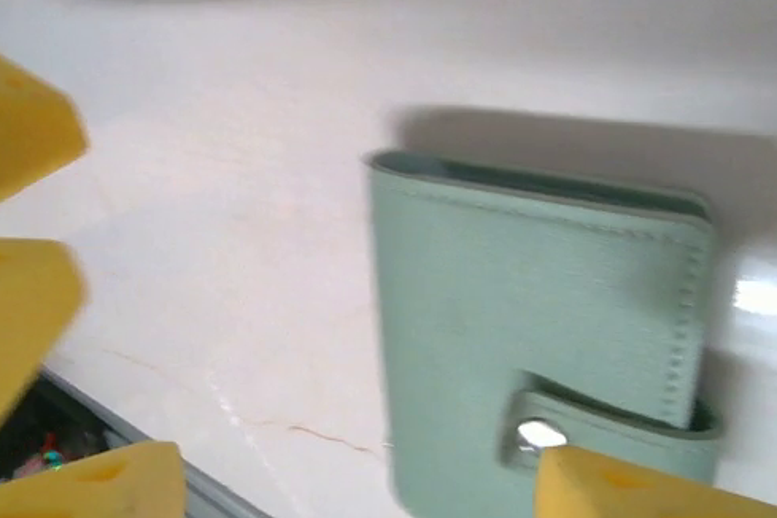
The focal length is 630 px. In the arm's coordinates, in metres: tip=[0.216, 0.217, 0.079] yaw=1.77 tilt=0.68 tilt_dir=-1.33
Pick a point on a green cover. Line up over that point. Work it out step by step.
Green cover: at (542, 296)
Where the gripper would land: (519, 318)
Offset right in the picture ≈ 0.005 m
Offset up in the picture ≈ 0.007 m
Picture right, in the arm's axes = (cos(yaw), sin(yaw)) = (cos(1.77), sin(1.77)) = (-0.198, 0.980)
Picture up, in the arm's axes = (-sin(yaw), cos(yaw)) = (-0.980, -0.198)
Move = offset right * picture right + offset up * picture up = 0.005 * (-0.198, 0.980) + 0.007 * (-0.980, -0.198) = (-0.008, 0.004) m
Goal = tip + move = (0.216, 0.217) + (-0.008, 0.004) = (0.208, 0.221) m
Length of the move = sqrt((-0.008)^2 + 0.004^2) = 0.009 m
Lined up before moving (within 0.02 m)? 0.009 < 0.02, so yes
